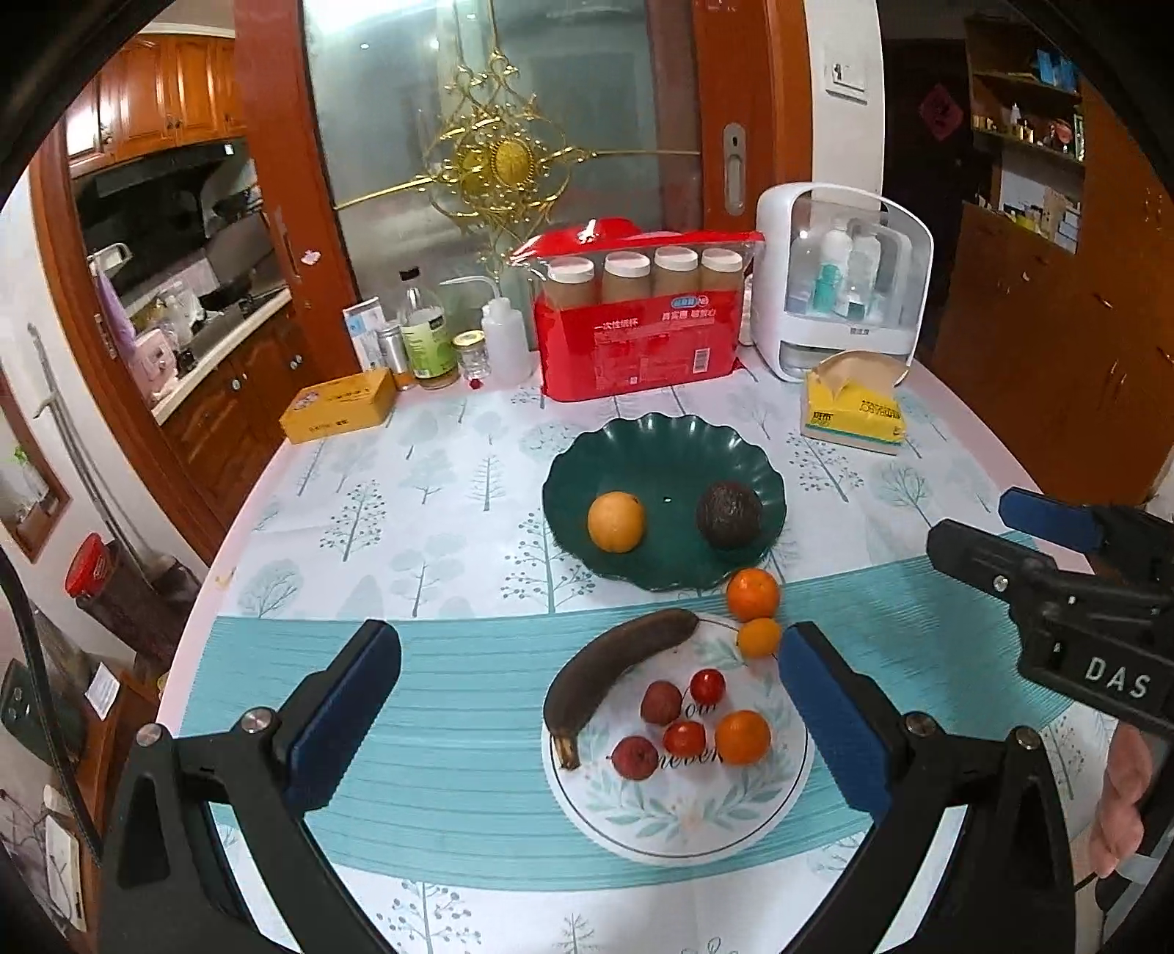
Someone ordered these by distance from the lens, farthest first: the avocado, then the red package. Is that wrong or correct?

wrong

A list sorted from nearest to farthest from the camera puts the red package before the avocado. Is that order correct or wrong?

wrong

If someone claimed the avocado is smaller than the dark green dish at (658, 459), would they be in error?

no

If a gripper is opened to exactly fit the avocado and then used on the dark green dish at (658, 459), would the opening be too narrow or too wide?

too narrow

